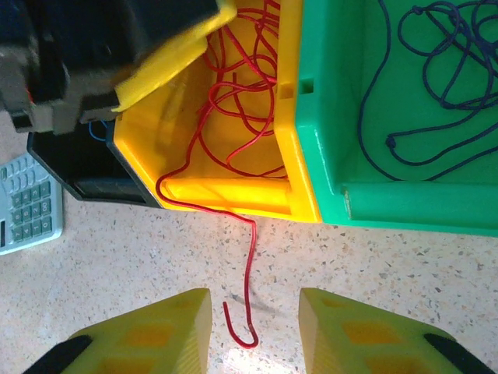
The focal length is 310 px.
- Going by the picture, should the yellow bin at pixel x=154, y=132 be shifted left or right to make it less off-centre? Answer in JSON.
- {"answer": "right"}
- If the wrist turned the camera toward the calculator at pixel x=32, y=212, would it be turning left or right? Answer in JSON.
- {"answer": "left"}
